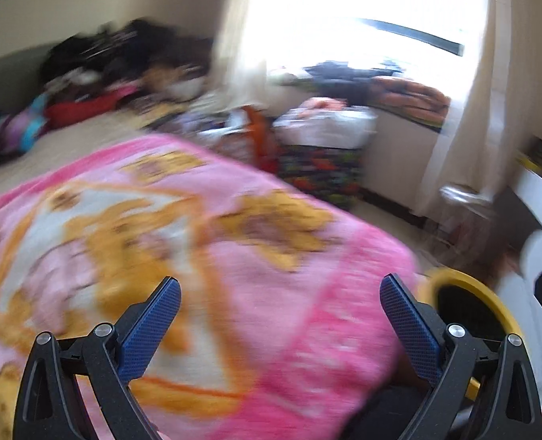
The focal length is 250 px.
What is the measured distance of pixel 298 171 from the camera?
1.315 meters

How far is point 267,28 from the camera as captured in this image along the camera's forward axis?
139.0 cm

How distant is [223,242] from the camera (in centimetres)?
37.7

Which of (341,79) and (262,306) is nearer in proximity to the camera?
(262,306)

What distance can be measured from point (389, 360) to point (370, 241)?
0.227m

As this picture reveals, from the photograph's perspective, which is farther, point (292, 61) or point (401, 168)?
point (292, 61)

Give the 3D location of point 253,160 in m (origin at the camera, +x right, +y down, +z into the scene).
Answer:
(-0.120, -0.415, 1.673)

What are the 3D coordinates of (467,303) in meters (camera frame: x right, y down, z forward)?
(0.369, 0.161, 0.332)

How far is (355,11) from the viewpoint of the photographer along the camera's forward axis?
5.114 ft

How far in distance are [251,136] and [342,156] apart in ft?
2.298

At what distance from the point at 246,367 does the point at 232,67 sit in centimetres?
176.1

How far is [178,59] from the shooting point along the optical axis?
4.306 ft

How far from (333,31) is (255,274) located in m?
2.416

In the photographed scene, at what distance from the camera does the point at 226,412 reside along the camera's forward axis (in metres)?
0.175

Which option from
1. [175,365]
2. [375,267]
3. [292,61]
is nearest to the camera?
[175,365]

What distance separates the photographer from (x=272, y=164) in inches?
67.95

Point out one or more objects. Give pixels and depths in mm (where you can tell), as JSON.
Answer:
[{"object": "yellow-rimmed bin", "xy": [476, 284], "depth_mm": 328}, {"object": "bright window", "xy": [357, 12]}, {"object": "colourful patterned box", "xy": [321, 171], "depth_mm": 1233}]

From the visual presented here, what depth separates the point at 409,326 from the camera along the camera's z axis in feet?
0.251
